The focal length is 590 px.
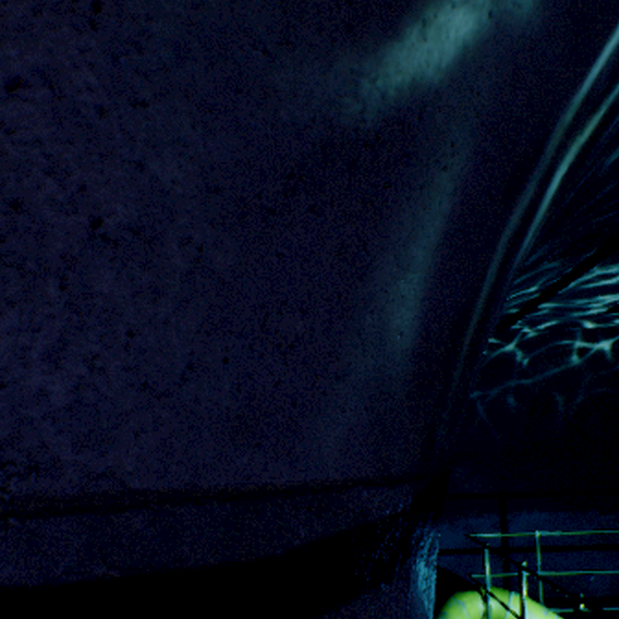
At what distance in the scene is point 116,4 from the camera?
62 centimetres

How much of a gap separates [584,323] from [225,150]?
7124 mm

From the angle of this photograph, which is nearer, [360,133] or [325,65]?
[325,65]

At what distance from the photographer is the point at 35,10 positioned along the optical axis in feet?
1.94

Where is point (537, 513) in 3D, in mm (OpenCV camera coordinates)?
(3440, 3097, 8473)

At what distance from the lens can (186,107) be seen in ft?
2.23

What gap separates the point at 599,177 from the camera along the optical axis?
2.65 metres

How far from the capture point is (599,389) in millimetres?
8361

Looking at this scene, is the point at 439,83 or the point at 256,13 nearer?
the point at 256,13

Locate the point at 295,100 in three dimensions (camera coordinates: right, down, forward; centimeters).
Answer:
(-2, -24, 75)

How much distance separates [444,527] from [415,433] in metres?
8.22

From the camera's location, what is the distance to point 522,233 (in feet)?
4.42

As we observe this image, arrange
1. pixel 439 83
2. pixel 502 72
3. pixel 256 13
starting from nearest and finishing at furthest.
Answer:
pixel 256 13 < pixel 439 83 < pixel 502 72

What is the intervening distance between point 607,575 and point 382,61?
31.6ft

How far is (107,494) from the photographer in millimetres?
675

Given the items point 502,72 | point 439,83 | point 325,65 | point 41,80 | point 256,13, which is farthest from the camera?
point 502,72

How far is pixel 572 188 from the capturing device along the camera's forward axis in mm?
1867

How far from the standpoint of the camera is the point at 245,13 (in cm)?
69

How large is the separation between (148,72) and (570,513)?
9427 millimetres

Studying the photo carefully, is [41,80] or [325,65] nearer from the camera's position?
[41,80]

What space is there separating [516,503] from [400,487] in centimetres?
845

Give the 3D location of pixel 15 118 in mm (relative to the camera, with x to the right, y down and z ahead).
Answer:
(-278, -174, 599)

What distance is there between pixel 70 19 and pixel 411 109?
0.45 meters
